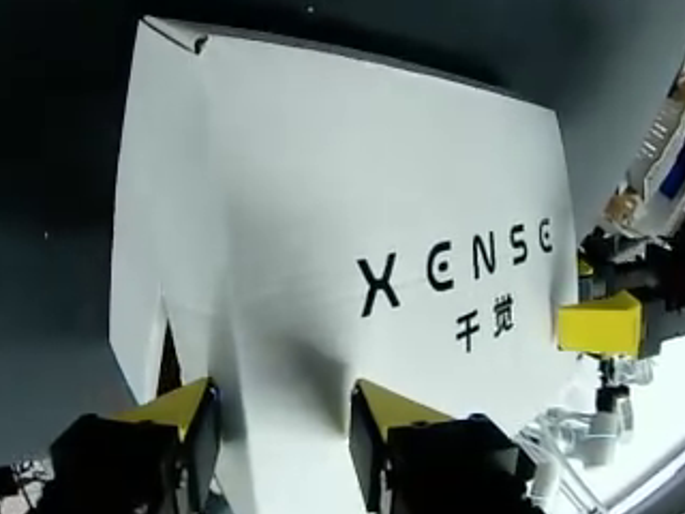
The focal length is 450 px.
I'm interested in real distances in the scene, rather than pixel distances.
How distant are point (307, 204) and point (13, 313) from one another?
0.129 m

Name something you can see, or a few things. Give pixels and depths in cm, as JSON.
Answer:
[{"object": "panel", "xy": [328, 275], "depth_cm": 11.2}]

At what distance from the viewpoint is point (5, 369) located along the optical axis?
15.5cm

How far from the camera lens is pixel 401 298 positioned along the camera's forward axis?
132 millimetres

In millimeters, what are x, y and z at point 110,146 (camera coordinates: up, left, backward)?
(35, 73, -127)

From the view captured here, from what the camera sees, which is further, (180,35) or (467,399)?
(467,399)

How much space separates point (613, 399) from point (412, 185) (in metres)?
1.432

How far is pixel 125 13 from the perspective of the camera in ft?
0.335

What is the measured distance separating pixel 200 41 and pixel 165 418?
84 millimetres

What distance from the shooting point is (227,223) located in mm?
95

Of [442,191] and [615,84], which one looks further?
[615,84]

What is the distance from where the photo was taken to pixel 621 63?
12.52 inches

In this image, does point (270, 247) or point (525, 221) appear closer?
point (270, 247)

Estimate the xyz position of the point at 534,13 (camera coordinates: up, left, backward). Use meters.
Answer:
(0.129, -0.109, -0.206)

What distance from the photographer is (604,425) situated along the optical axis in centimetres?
117.5

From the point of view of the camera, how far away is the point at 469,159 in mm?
154

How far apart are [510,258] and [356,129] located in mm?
90

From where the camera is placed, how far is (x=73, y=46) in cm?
9.9
